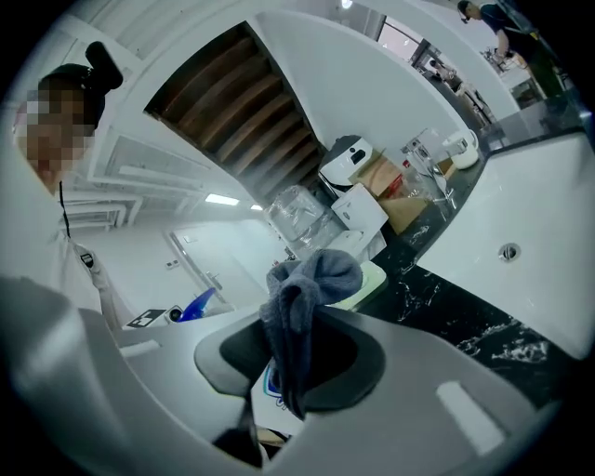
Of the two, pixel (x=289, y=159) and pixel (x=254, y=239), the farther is pixel (x=254, y=239).
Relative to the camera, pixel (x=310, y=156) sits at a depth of 7 ft.
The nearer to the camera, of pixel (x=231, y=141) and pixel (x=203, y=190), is pixel (x=231, y=141).
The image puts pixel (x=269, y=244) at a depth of 16 ft.
